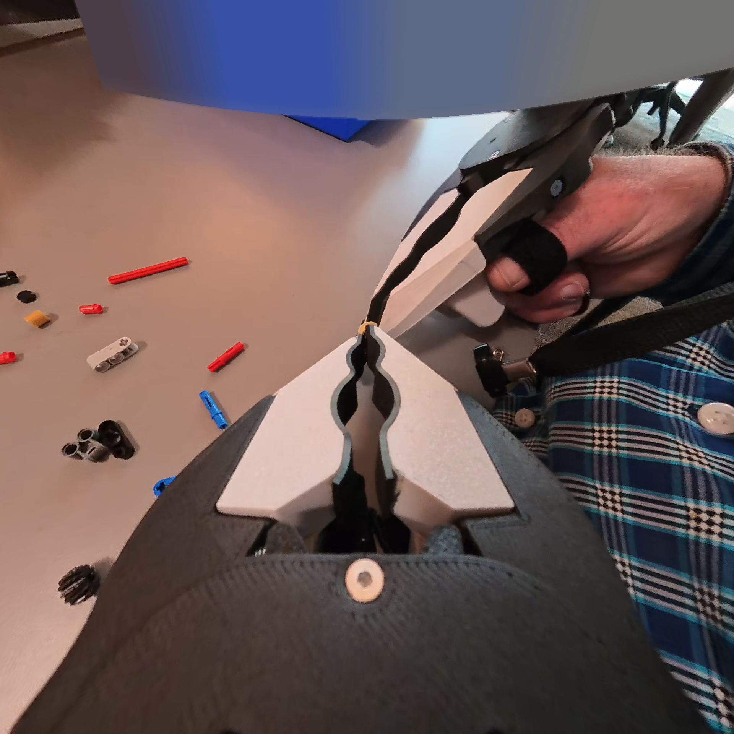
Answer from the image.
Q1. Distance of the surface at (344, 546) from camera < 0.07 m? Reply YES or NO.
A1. NO

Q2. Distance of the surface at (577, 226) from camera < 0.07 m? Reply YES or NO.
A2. NO

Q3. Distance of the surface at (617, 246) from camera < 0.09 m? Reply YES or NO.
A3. NO

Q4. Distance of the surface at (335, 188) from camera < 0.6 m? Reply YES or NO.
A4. YES

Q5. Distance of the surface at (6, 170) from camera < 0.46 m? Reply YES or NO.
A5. YES

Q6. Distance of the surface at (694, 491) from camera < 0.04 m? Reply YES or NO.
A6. NO

